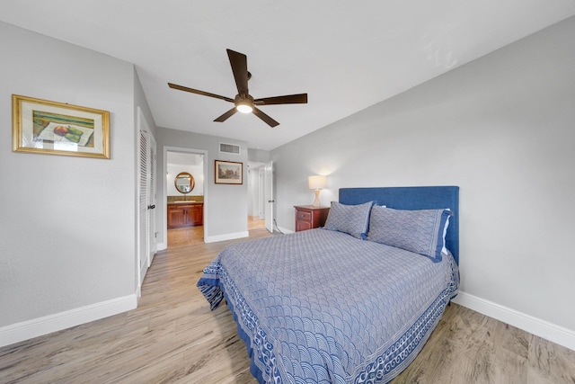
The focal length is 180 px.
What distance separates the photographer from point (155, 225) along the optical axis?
3.62m

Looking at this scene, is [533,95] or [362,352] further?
[533,95]

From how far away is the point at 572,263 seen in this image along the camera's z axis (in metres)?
1.40

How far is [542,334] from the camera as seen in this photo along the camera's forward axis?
1495mm

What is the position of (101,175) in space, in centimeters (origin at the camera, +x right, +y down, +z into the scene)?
(-182, -16, 176)

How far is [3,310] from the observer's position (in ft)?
4.69

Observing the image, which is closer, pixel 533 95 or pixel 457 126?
pixel 533 95

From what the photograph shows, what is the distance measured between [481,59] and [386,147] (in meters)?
1.17

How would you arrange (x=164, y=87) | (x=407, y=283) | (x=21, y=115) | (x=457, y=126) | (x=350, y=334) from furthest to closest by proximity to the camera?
(x=164, y=87), (x=457, y=126), (x=21, y=115), (x=407, y=283), (x=350, y=334)

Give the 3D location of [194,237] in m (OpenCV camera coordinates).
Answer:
(-2.40, 1.18, 4.65)

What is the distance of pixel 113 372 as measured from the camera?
123 cm

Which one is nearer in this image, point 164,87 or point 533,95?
point 533,95

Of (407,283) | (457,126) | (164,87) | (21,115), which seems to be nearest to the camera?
(407,283)

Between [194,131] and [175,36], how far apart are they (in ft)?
8.71

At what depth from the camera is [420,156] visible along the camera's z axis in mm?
2266

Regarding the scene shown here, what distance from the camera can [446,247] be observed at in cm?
199

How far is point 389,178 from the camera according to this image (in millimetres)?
2578

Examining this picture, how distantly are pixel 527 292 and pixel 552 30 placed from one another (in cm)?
222

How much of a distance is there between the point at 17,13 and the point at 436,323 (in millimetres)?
4177

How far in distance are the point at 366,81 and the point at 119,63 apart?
272 cm

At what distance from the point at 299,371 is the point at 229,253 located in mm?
1229

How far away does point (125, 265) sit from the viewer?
1.86 meters

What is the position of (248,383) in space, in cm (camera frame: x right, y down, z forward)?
(-25, 124, 117)
